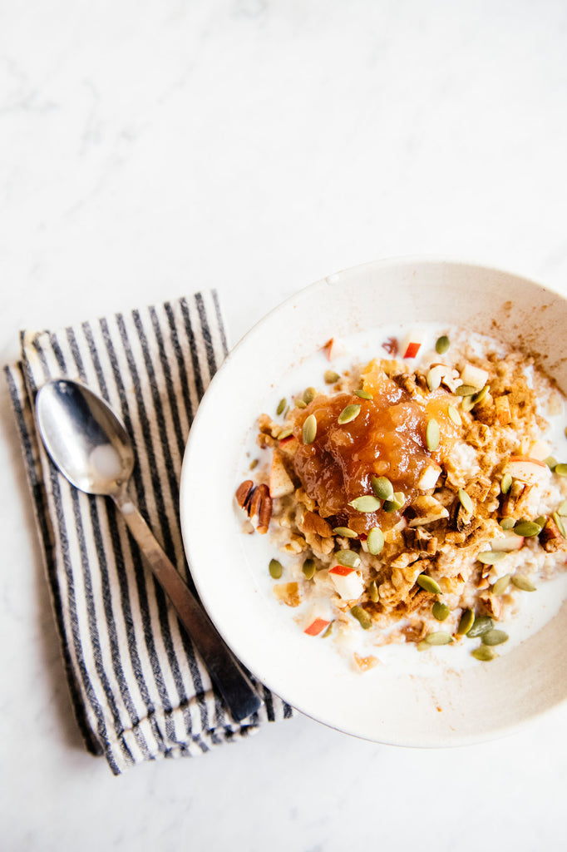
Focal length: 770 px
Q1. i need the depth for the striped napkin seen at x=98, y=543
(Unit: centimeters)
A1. 36.5

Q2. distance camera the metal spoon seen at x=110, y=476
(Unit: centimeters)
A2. 36.4

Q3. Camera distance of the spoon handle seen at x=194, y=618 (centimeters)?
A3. 35.2

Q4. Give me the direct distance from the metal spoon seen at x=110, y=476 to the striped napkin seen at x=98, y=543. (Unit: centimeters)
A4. 3.2

